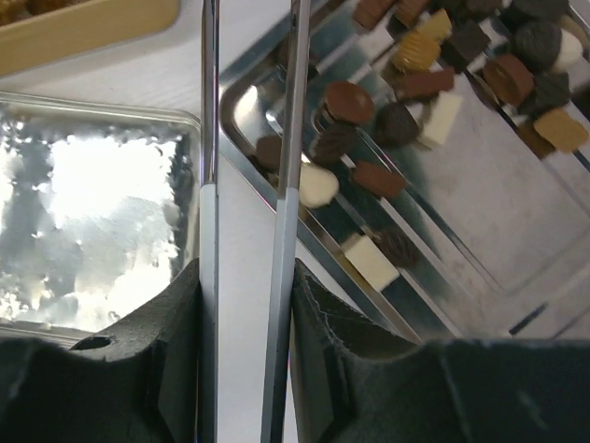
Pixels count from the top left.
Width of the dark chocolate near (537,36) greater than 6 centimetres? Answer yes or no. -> No
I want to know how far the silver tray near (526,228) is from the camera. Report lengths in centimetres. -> 29.3
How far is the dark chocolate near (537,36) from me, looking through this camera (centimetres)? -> 26.9
